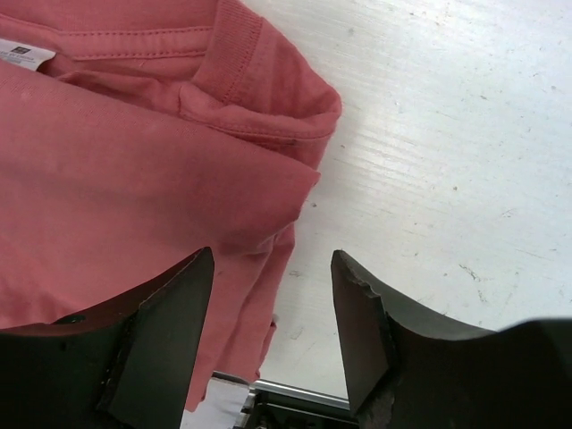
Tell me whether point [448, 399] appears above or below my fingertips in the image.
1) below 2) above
1
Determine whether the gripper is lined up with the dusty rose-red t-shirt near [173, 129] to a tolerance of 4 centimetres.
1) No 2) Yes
1
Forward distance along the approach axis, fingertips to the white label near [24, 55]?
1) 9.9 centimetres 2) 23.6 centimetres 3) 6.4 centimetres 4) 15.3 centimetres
3
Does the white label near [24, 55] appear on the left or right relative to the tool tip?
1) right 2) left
2
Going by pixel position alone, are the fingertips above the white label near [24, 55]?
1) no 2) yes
1
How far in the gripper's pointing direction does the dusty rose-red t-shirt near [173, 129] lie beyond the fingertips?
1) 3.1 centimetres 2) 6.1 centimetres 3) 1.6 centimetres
1
